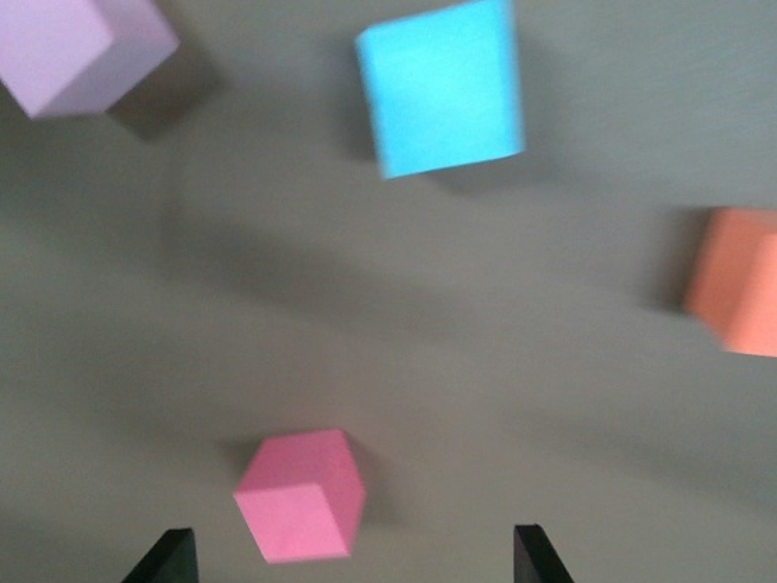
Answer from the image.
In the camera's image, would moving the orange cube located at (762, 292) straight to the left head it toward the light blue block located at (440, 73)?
Yes.
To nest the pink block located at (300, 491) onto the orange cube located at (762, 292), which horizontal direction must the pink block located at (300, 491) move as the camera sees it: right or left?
Right.
